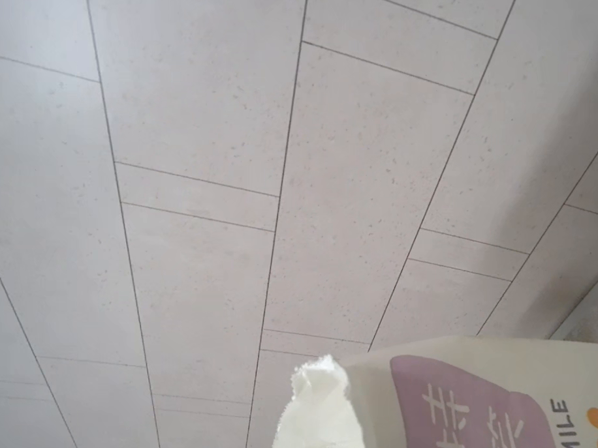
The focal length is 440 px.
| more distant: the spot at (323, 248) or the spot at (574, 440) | The spot at (323, 248) |
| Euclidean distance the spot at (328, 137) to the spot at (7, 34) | 21.2 centimetres |
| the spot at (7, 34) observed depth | 35.8 centimetres |
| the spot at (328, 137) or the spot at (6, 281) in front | The spot at (328, 137) |
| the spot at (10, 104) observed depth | 38.6 centimetres |
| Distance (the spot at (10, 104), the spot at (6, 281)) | 19.0 centimetres |
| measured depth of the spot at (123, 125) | 38.7 centimetres |
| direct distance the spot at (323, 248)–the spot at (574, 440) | 31.6 centimetres |
